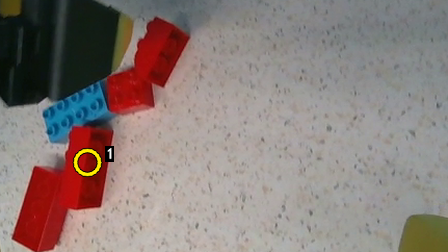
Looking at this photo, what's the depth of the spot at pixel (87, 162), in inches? approximately 12.5 inches
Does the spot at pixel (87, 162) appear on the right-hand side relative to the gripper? no
